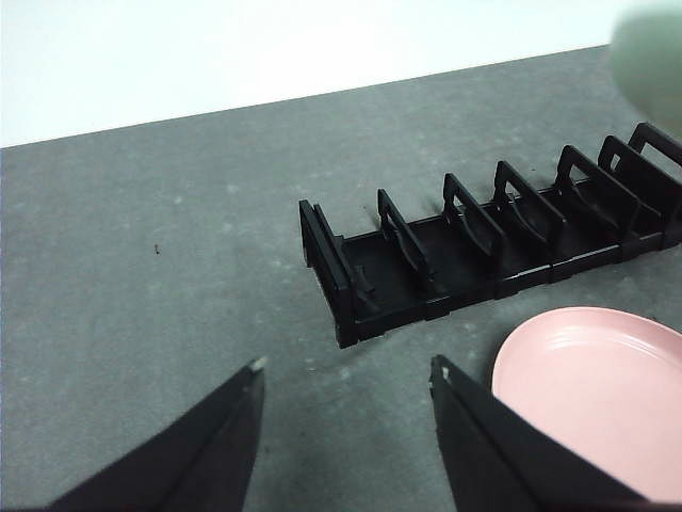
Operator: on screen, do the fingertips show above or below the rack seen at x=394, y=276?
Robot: below
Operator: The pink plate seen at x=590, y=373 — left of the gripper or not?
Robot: nope
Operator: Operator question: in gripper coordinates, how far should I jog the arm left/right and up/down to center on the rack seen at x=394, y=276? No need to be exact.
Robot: right: 0.04 metres and down: 0.12 metres
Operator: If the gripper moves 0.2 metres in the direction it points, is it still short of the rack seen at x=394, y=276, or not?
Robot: yep
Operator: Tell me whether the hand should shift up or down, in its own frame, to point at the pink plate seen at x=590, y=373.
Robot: down
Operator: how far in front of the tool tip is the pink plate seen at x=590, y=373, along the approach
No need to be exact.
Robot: roughly 0.23 metres
